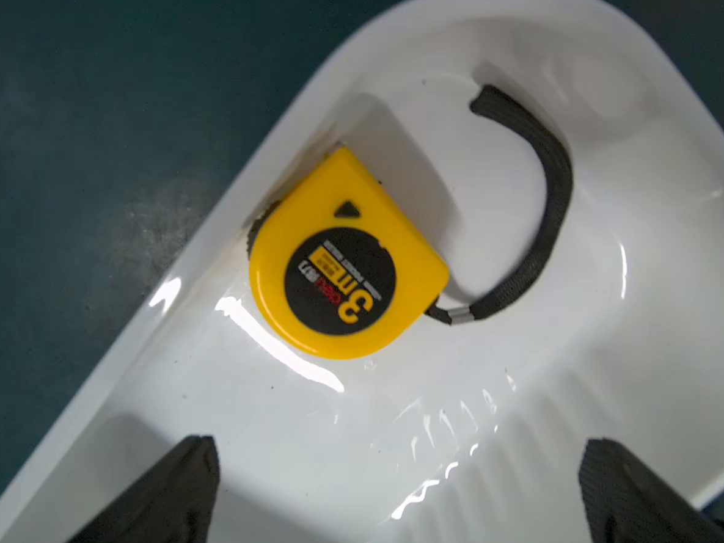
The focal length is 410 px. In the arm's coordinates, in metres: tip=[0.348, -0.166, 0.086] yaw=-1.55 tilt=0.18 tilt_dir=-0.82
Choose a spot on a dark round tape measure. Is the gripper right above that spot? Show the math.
Dark round tape measure: at (340, 275)
Spot straight below the gripper: (382, 341)
Gap right in the picture ≈ -0.012 m
Gap up in the picture ≈ 0.024 m
Picture right, in the arm's axes = (cos(yaw), sin(yaw)) = (cos(-1.55), sin(-1.55)) = (0.021, -1.000)
Picture up, in the arm's axes = (-sin(yaw), cos(yaw)) = (1.000, 0.021)
Move = gap right × picture right + gap up × picture up = -0.012 × (0.021, -1.000) + 0.024 × (1.000, 0.021) = (0.024, 0.013) m
Target = tip + move = (0.348, -0.166) + (0.024, 0.013) = (0.372, -0.153) m
Distance to move = √(0.024² + 0.013²) = 0.027 m
Lined up (within 0.02 m)? 0.027 ≥ 0.02, so no
